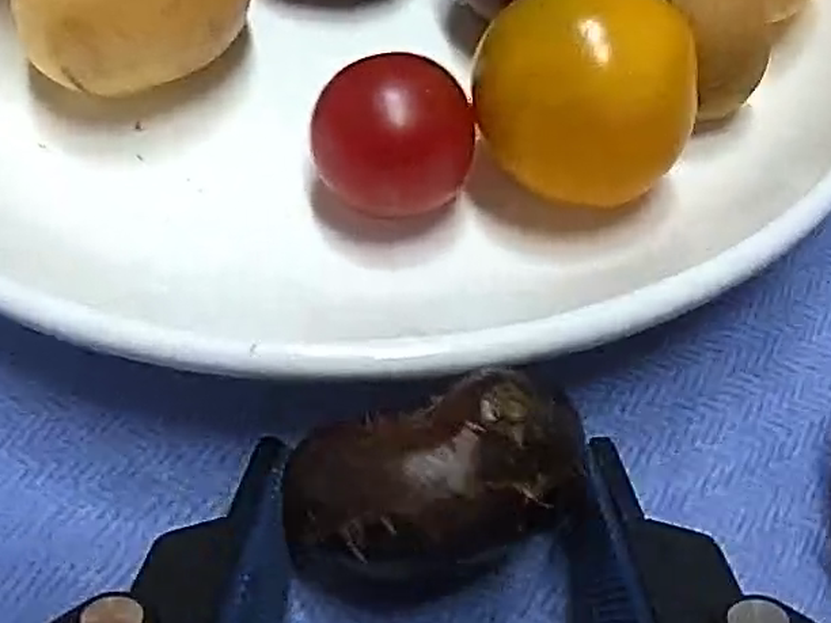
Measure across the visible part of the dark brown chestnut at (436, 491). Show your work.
Real span: about 3.9 cm
Opposite edges: (286, 544), (581, 441)
Span in the image = sqrt((581 - 286)^2 + (544 - 441)^2) = 312 px
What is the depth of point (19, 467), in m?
0.123
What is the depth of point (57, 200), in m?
0.136
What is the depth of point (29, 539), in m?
0.117
